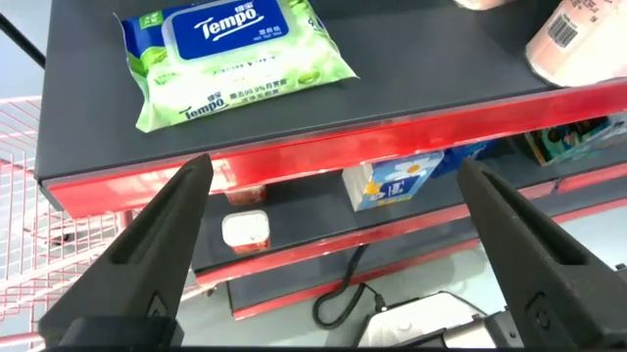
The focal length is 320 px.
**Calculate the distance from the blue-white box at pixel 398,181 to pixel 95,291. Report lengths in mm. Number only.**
582

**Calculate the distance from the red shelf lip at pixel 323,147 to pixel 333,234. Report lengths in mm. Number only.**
418

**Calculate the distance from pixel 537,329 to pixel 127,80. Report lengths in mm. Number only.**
367

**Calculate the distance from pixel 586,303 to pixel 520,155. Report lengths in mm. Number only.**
877

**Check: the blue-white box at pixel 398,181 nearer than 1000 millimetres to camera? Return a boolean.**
true

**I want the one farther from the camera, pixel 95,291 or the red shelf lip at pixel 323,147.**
red shelf lip at pixel 323,147

